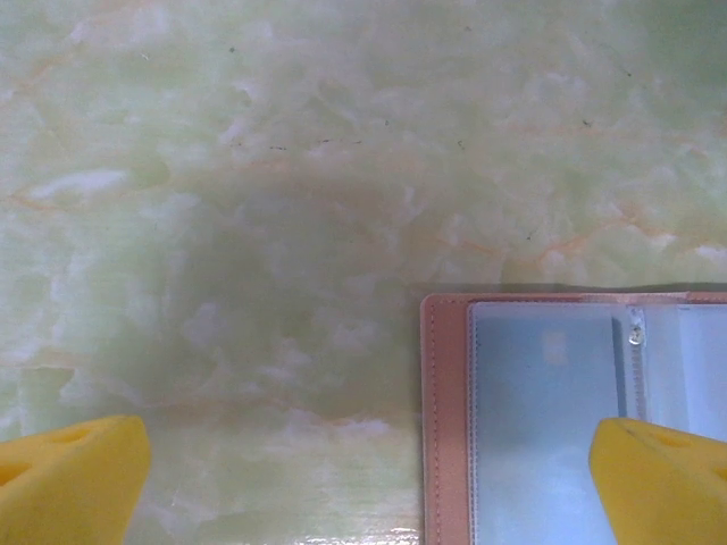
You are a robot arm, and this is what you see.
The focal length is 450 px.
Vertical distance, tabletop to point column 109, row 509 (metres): 0.06
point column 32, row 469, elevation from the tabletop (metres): 0.08
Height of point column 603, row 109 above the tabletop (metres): 0.00
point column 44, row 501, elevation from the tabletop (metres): 0.08
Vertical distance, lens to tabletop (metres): 0.15
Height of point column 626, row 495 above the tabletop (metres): 0.08
